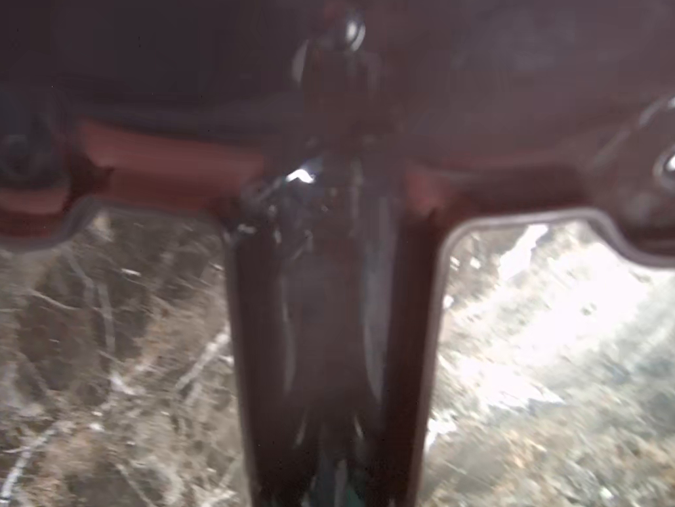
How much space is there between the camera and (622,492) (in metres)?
0.21

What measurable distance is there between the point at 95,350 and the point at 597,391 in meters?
0.29

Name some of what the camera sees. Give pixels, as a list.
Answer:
- dark brown dustpan (329,39)

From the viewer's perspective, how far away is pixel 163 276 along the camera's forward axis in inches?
10.10

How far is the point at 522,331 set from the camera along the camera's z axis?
0.683 ft

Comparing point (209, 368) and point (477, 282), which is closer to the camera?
point (477, 282)

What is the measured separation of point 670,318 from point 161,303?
0.26 m

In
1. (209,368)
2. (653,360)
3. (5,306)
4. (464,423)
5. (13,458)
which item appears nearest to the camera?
(653,360)

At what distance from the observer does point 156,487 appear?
29.3 cm

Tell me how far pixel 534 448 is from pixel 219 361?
6.95 inches

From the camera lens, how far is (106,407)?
291 millimetres

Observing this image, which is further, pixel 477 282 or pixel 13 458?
pixel 13 458

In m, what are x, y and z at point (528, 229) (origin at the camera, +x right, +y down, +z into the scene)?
(0.085, -0.010, 0.199)

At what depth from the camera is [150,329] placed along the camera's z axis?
10.51 inches

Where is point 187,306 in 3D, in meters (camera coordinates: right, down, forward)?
(-0.088, 0.029, 0.256)

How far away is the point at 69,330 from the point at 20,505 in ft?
0.56

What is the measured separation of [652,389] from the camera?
0.20m

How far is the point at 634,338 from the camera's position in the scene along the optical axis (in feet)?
0.64
